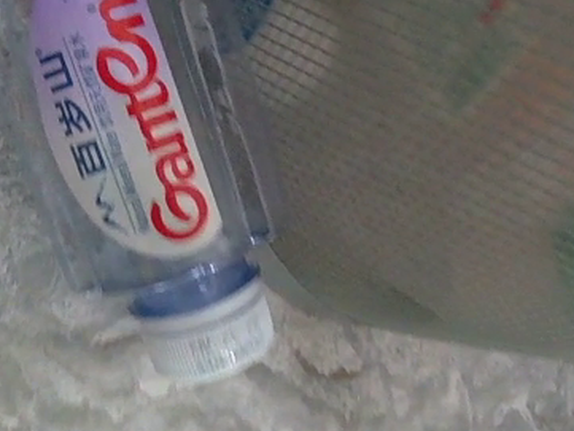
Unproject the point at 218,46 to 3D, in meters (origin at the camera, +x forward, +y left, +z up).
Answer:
(0.131, 0.014, 0.035)

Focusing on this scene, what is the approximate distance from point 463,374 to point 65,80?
25.4 cm

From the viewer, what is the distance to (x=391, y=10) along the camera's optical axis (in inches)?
5.11

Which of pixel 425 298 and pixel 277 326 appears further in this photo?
pixel 277 326

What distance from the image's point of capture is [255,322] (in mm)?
147

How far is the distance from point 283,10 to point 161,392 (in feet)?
0.357

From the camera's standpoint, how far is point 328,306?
214 mm

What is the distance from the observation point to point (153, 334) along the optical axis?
0.469 ft

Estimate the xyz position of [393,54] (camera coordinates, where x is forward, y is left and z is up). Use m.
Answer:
(0.134, -0.022, 0.034)

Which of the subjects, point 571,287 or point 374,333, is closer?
point 571,287

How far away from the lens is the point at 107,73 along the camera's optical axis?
0.115 m

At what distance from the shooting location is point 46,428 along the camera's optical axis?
0.492 ft

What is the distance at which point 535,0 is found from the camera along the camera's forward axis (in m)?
0.113

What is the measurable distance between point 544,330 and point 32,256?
0.451ft

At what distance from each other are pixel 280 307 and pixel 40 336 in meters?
0.088

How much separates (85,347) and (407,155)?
95 mm

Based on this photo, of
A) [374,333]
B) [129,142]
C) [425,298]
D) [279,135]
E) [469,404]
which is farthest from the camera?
[469,404]

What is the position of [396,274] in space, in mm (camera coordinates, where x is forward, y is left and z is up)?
(178, -31, -17)

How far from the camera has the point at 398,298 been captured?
0.623ft

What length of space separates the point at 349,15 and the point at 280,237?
7.4 cm

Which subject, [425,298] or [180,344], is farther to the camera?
[425,298]

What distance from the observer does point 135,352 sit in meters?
0.171

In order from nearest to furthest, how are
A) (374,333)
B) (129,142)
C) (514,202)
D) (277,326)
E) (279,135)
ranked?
(129,142), (514,202), (279,135), (277,326), (374,333)
